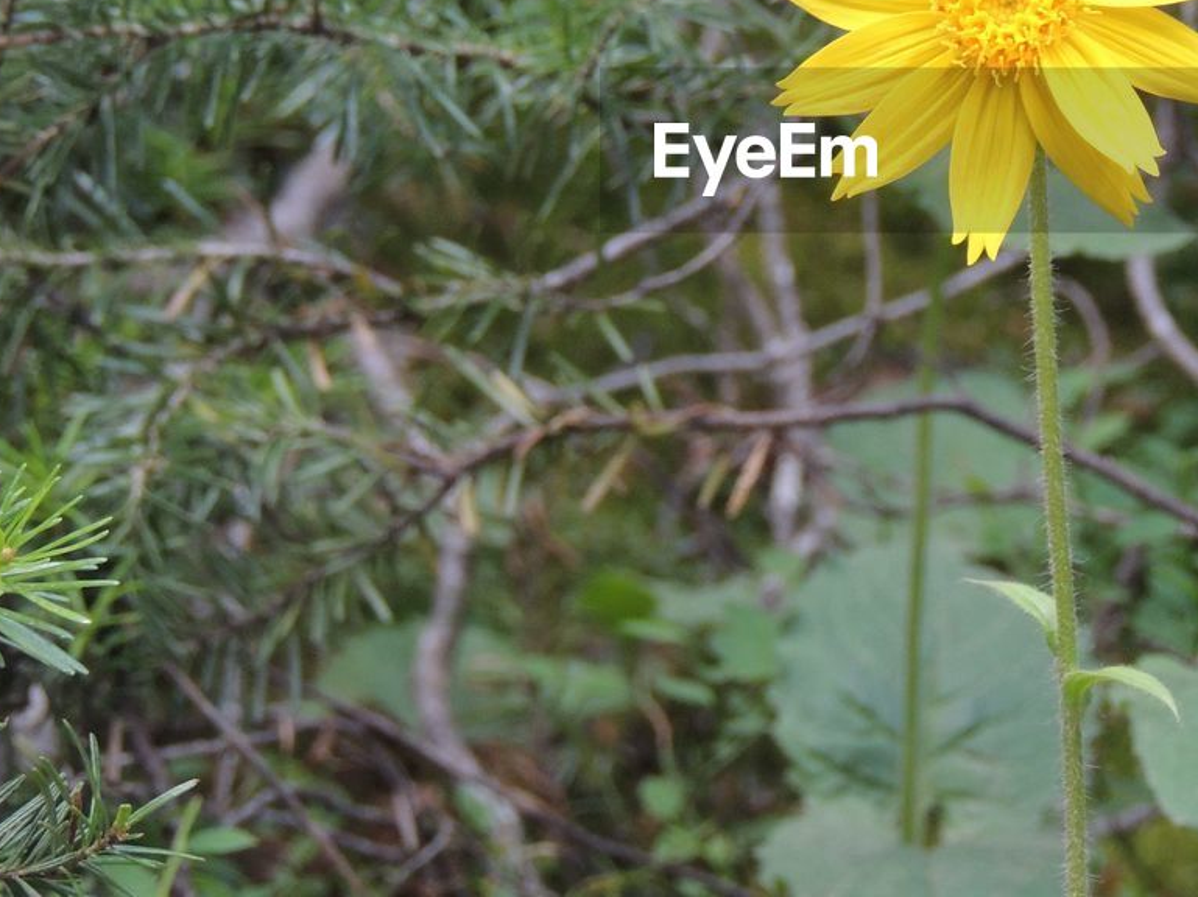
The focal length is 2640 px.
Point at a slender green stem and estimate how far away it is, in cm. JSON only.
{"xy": [919, 586], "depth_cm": 40.6}
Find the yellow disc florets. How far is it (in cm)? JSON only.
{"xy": [1005, 5], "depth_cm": 29.4}
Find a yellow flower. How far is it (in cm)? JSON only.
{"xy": [1011, 7], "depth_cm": 29.4}
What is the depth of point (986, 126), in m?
0.298
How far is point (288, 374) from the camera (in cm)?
40.9
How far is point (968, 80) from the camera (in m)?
0.298
